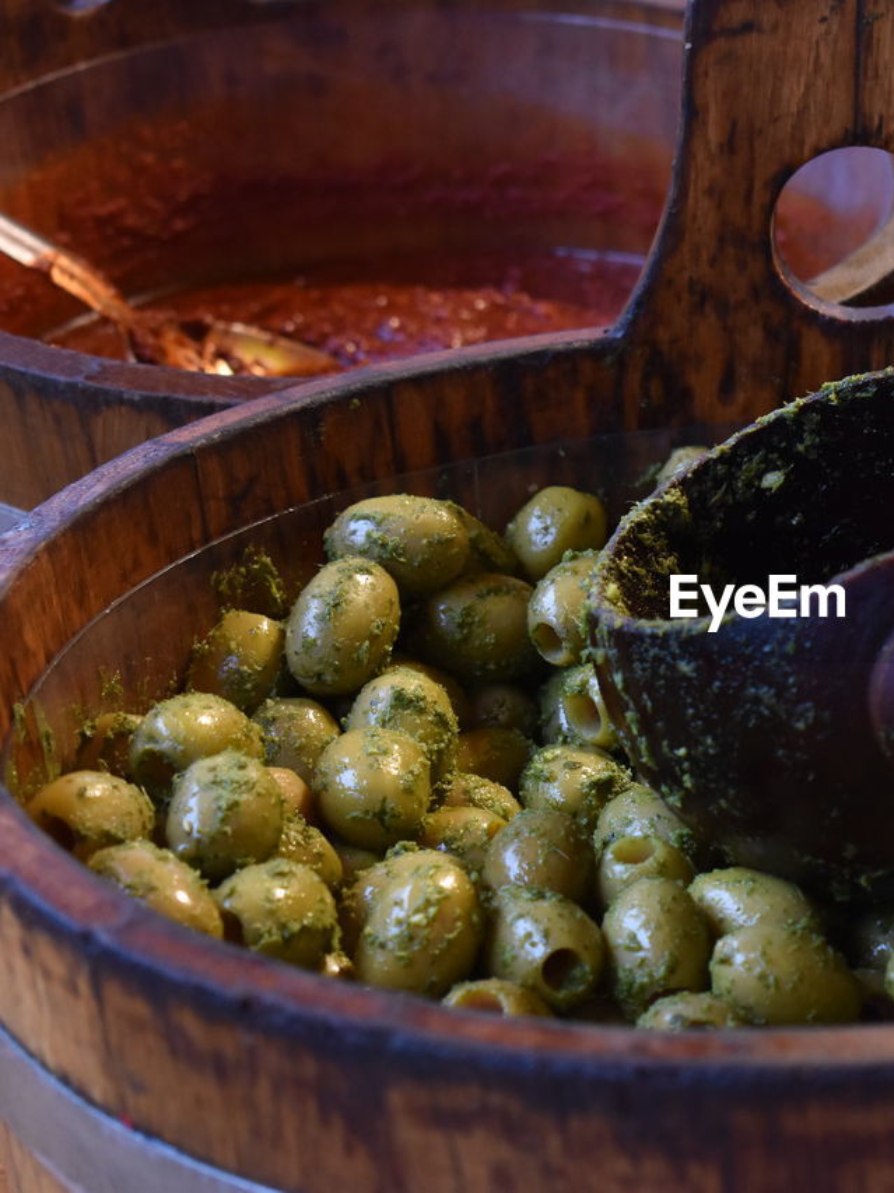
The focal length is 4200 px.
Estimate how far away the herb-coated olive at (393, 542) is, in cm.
71.9
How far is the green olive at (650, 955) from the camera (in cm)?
64.6
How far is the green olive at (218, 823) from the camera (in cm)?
65.2
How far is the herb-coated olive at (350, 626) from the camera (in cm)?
70.3
